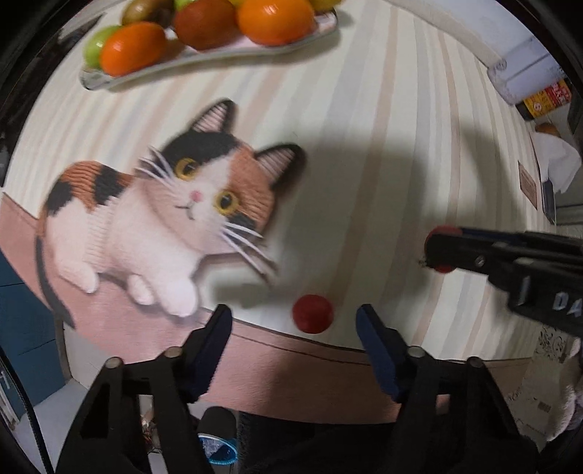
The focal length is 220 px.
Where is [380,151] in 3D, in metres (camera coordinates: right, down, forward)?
(0.068, -0.075, 0.153)

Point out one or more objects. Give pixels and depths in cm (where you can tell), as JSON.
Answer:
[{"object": "clear box", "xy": [525, 77]}, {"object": "small red fruit", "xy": [312, 314], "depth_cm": 12.9}]

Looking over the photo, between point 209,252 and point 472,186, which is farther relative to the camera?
point 472,186

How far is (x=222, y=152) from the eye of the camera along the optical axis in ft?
0.465

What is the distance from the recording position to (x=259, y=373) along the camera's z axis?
0.145 meters

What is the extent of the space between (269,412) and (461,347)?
0.194 meters

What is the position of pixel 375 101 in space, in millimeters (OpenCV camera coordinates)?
(71, -125, 153)

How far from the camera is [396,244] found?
0.154 meters

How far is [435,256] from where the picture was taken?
112 mm

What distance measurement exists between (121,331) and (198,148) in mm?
158

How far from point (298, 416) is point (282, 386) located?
0.037m

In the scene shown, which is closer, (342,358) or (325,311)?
(325,311)

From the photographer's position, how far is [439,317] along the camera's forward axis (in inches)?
6.25

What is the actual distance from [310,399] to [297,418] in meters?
0.024

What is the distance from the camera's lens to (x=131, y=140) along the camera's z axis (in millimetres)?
134

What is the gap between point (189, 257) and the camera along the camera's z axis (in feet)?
0.461

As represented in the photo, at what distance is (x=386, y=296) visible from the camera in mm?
153
